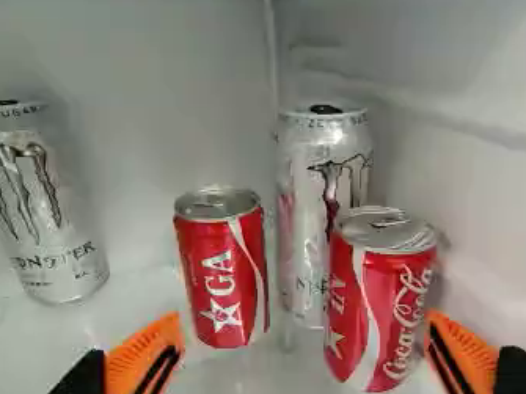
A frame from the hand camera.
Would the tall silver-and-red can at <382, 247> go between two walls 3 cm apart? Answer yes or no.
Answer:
No.
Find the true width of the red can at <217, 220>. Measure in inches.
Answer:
Around 2.0 in.
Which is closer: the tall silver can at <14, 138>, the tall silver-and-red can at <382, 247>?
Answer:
The tall silver-and-red can.
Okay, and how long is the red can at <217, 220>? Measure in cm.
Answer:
Around 11.0 cm.
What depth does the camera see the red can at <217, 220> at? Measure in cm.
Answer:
Around 21.9 cm.
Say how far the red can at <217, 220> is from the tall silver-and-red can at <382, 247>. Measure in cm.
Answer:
Around 9.6 cm.
